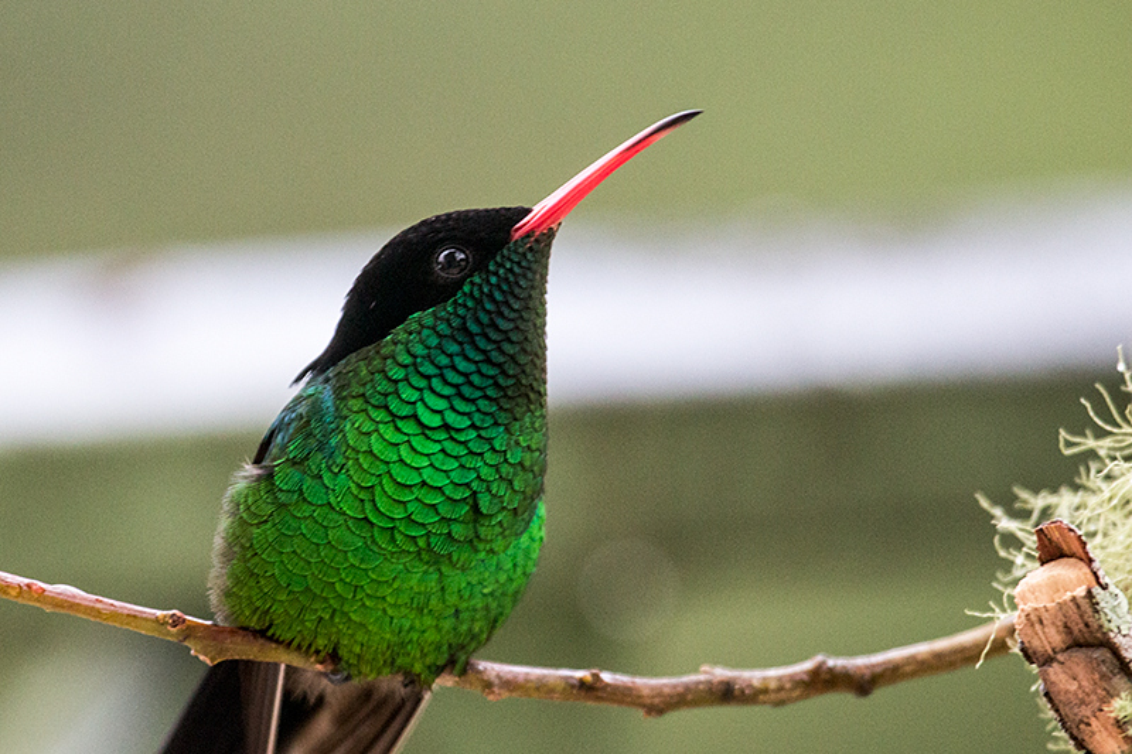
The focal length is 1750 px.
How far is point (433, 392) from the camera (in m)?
0.189
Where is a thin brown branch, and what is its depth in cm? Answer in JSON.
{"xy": [739, 681], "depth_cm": 20.2}
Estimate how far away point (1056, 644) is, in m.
0.154
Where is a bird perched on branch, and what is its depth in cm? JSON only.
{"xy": [396, 490], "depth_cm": 18.8}
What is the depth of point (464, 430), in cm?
19.0
